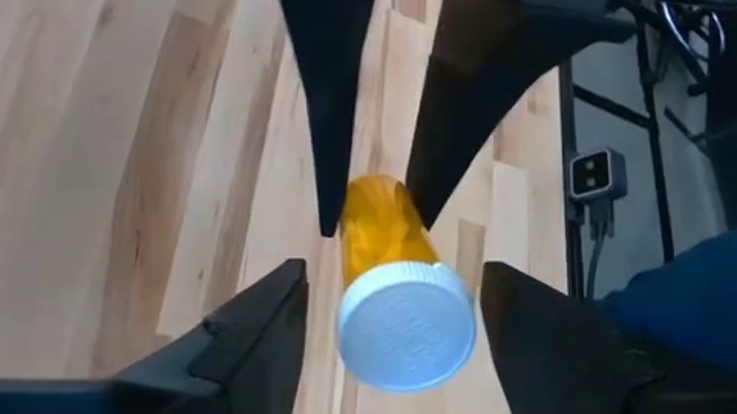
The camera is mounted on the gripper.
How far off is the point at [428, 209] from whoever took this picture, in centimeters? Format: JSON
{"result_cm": 15.9}

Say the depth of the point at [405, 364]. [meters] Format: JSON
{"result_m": 0.105}

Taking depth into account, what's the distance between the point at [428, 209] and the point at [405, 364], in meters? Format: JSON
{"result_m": 0.063}

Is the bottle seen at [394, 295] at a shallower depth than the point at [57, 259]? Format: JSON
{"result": true}

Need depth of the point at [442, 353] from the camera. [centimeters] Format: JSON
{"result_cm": 10.4}

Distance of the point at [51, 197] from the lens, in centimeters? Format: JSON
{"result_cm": 29.6}

